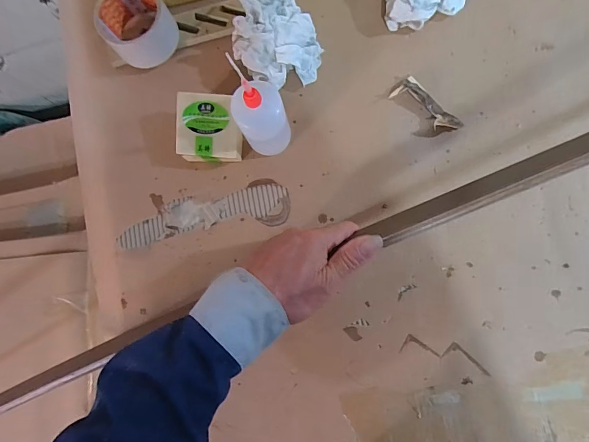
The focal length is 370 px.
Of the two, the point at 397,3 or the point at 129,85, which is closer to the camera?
the point at 397,3

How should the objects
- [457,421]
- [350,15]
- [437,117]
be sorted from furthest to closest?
[350,15]
[437,117]
[457,421]

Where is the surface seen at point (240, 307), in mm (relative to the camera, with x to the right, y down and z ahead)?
(-44, 71, 299)

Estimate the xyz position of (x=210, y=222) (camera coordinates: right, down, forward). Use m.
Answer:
(-0.104, 0.003, 0.461)

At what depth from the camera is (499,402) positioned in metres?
0.387

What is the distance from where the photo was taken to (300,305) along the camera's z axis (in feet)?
1.022

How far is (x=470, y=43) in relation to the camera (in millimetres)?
460

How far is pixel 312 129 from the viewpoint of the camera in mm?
467

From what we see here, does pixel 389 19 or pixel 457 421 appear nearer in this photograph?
pixel 457 421

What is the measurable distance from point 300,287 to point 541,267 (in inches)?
11.45

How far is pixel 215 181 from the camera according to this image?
47.1 centimetres

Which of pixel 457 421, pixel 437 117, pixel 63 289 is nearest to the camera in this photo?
pixel 457 421

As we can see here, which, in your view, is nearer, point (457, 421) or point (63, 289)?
point (457, 421)

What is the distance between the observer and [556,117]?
43.1 centimetres

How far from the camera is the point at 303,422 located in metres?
0.408

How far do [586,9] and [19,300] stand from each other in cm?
120.6

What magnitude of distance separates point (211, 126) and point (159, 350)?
0.859ft

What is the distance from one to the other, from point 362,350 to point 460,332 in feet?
0.369

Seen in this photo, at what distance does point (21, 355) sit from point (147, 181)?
0.704 meters

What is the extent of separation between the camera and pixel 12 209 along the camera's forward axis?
3.562ft

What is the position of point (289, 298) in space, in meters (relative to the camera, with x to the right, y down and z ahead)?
(-0.004, 0.066, 0.308)

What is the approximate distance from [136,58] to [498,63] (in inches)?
17.87

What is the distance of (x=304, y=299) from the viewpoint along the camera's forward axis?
31.0 centimetres
